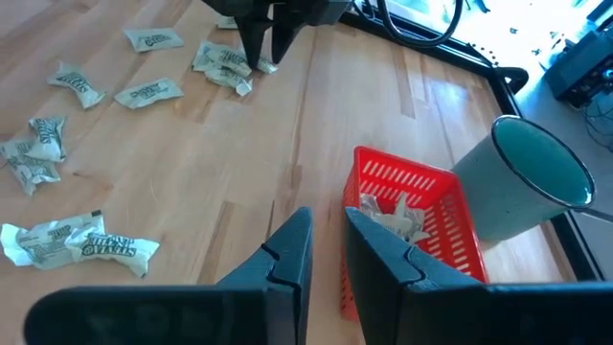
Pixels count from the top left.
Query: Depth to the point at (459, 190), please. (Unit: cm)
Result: 29.6 cm.
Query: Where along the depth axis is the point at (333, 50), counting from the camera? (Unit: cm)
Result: 48.4 cm.
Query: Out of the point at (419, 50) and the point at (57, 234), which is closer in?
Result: The point at (57, 234).
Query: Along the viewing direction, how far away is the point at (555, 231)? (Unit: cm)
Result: 39.1 cm.
